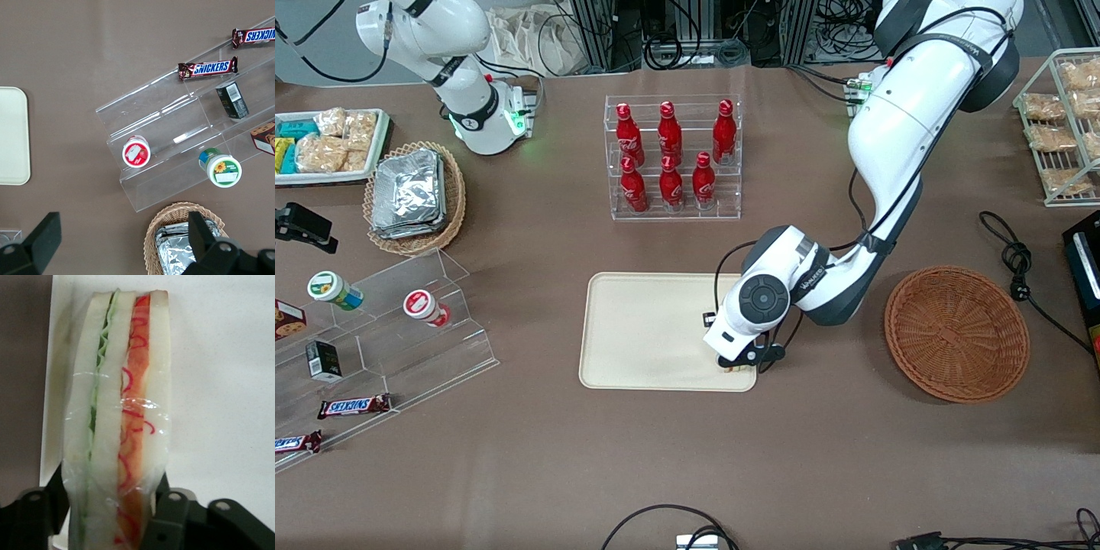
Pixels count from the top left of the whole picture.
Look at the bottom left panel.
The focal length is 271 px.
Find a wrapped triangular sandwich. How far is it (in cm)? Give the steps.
Position in the image: (118, 425)
Edges: (65, 416), (170, 423)
Apparent size = √((170 − 65)² + (423 − 416)²) = 105 px
True size ≈ 4.8 cm
Depth = focal length × true size ÷ apparent size = 271 × 4.8 ÷ 105 = 12.4 cm
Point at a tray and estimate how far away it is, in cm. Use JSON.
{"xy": [257, 355], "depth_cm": 18.9}
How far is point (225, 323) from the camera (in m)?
0.18
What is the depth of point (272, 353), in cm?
18.9
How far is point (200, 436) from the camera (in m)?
0.21
